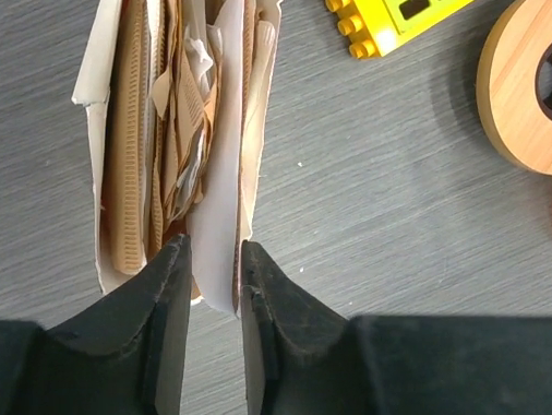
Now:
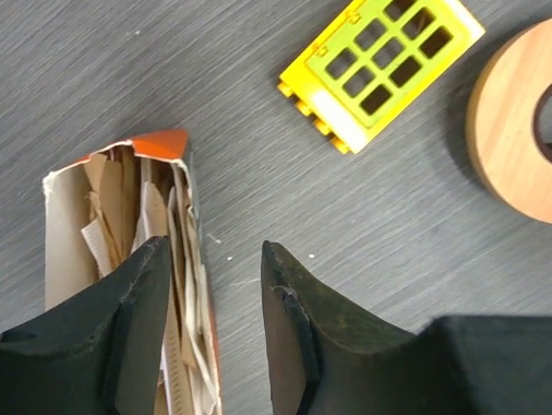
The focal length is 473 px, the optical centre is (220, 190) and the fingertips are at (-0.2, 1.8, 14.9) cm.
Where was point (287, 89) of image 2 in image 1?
out of view
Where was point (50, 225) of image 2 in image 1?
out of view
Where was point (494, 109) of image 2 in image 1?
[511, 47]
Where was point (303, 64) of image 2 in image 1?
out of view
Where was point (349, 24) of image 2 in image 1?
out of view
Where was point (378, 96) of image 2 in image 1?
[417, 2]
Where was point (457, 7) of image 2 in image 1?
out of view
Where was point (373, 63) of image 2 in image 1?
out of view
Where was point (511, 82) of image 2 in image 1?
[530, 25]
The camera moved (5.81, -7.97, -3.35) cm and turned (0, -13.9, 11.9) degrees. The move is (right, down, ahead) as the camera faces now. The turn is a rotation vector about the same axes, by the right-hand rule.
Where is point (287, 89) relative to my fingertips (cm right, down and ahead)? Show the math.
Match in image 1: out of view, so can't triangulate
Depth by eye ≈ 27.5 cm
Right of the camera = (x - centre x) * depth / focal length = (287 - 220) * 27.5 / 473 = 3.9 cm
Down from the camera = (y - centre y) * depth / focal length = (89 - 190) * 27.5 / 473 = -5.9 cm
From the fingertips = (right, down, depth) - fingertips = (3.9, -5.9, 27.5) - (-0.2, 1.8, 14.9) = (4.1, -7.7, 12.6) cm
Between the fingers? no
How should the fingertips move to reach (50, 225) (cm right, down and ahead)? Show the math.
Match in image 1: out of view, so can't triangulate
Depth by eye ≈ 19.2 cm
Right of the camera = (x - centre x) * depth / focal length = (50 - 220) * 19.2 / 473 = -6.9 cm
Down from the camera = (y - centre y) * depth / focal length = (225 - 190) * 19.2 / 473 = 1.4 cm
From the fingertips = (right, down, depth) - fingertips = (-6.9, 1.4, 19.2) - (-0.2, 1.8, 14.9) = (-6.7, -0.4, 4.3) cm
Between the fingers? no
